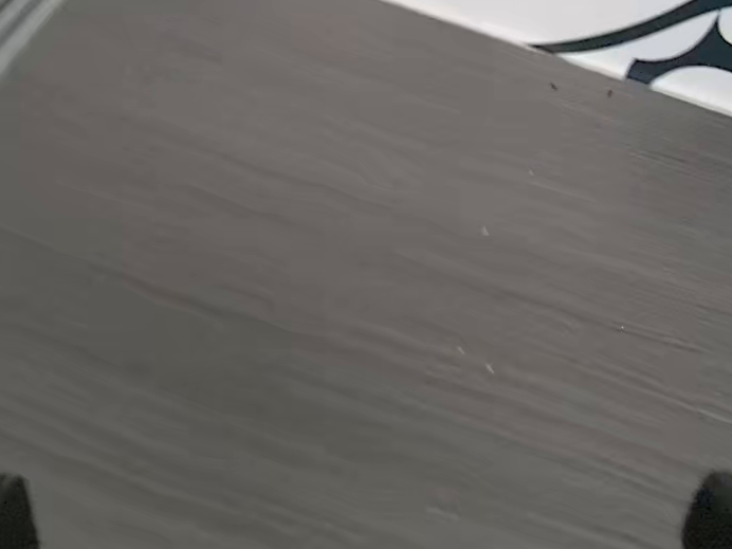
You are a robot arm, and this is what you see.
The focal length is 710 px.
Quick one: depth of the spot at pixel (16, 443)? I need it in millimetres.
286 mm or so.
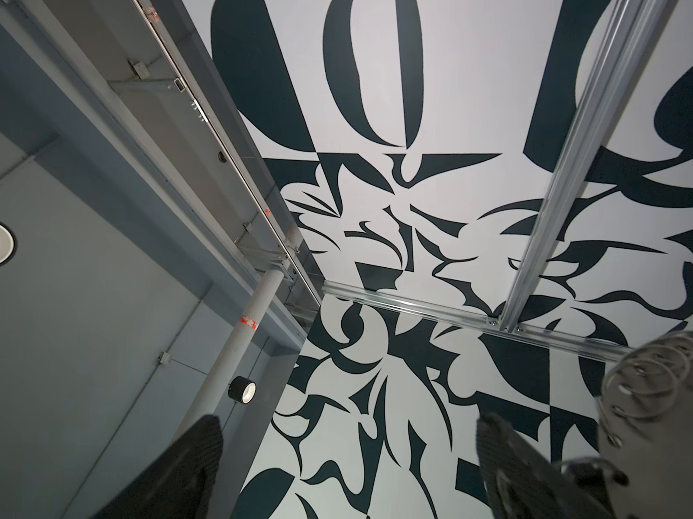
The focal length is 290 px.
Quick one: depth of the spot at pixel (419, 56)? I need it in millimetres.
367 mm or so.
